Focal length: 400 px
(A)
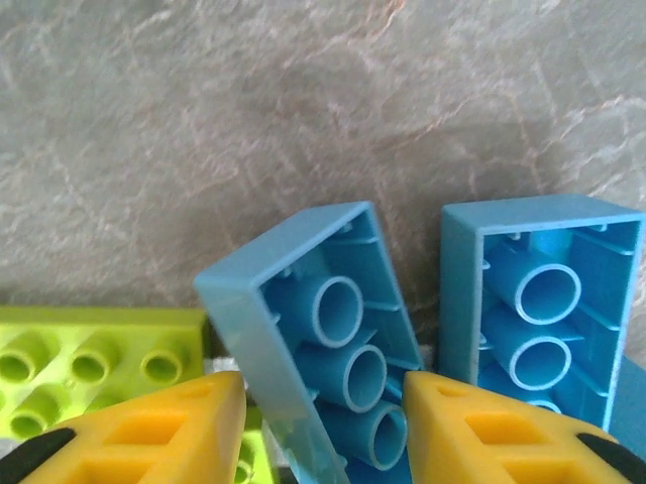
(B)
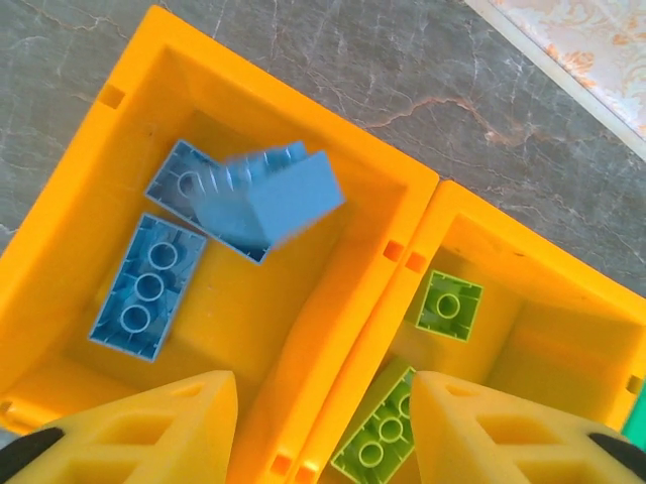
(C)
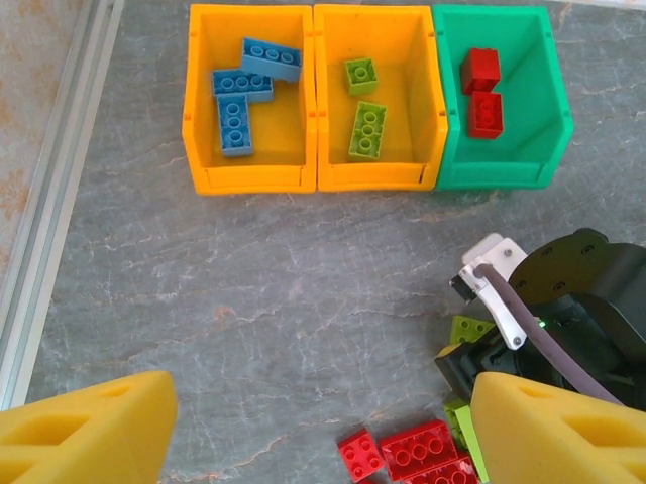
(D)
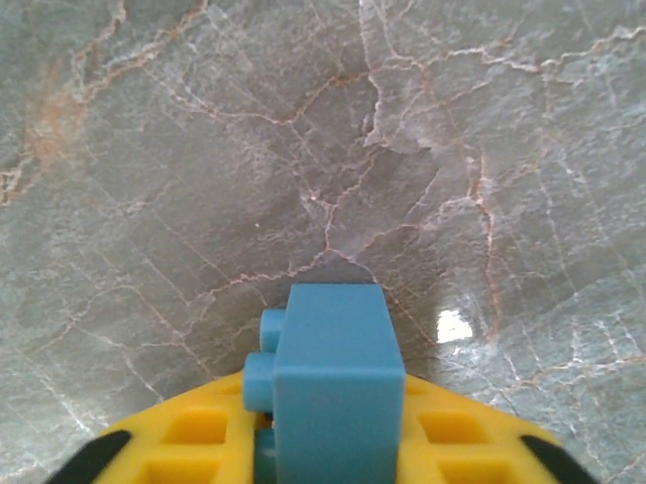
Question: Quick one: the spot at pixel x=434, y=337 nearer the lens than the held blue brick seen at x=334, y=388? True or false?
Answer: False

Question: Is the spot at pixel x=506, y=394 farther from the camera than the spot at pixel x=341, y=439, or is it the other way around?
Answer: The spot at pixel x=506, y=394

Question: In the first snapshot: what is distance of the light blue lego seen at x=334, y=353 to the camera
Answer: 3.1 inches

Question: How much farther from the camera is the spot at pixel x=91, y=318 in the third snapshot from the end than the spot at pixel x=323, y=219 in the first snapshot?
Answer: 4.8 inches

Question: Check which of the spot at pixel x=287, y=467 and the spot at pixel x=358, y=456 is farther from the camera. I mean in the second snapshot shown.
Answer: The spot at pixel x=358, y=456

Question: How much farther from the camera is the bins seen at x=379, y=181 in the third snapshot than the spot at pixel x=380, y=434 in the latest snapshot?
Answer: 13.3 inches

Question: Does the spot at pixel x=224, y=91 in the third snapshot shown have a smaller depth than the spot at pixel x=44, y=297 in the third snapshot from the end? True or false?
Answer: False

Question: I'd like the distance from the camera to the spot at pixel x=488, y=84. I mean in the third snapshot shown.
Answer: 17.5 inches

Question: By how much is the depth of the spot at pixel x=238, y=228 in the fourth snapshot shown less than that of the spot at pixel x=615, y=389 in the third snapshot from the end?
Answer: 3.3 inches

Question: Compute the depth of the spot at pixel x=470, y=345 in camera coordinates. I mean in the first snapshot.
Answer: 3.3 inches

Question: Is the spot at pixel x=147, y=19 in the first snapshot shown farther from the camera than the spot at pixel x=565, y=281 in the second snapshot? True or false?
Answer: False

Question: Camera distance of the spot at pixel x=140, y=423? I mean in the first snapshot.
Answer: 2.8 inches

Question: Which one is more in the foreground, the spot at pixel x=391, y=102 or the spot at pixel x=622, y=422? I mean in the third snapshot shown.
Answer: The spot at pixel x=622, y=422

